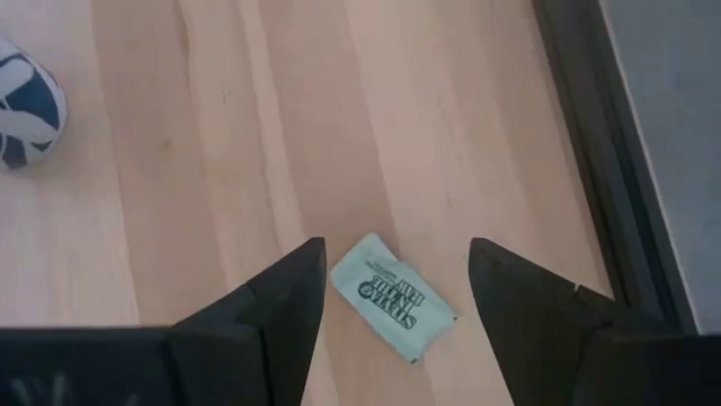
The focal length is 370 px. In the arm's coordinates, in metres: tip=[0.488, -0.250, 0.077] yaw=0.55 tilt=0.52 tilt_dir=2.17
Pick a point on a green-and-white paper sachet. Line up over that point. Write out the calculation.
Green-and-white paper sachet: pixel (379, 283)
Where the gripper would land: (385, 264)
Gap right in the image ≈ -0.003 m
Gap up in the image ≈ -0.009 m
Image right, in the arm's axes = (cos(yaw), sin(yaw)) = (cos(0.55), sin(0.55)) = (0.853, 0.523)
Image up, in the arm's axes = (-sin(yaw), cos(yaw)) = (-0.523, 0.853)
Move = gap right × image right + gap up × image up = -0.003 × (0.853, 0.523) + (-0.009) × (-0.523, 0.853) = (0.002, -0.009) m
Target = tip + move = (0.488, -0.250) + (0.002, -0.009) = (0.490, -0.259) m
Distance to move = √(0.002² + (-0.009)²) = 0.009 m
Already lined up (within 0.02 m)? 0.009 < 0.02, so yes
